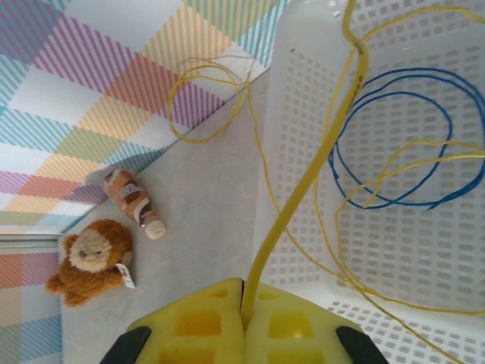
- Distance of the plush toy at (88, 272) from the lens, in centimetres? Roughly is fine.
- roughly 56 cm
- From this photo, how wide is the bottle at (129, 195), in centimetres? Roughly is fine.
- roughly 5 cm
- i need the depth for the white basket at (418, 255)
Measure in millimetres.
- roughly 290 mm
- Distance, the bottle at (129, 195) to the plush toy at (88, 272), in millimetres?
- roughly 171 mm
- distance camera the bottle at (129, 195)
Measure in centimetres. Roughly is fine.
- roughly 55 cm
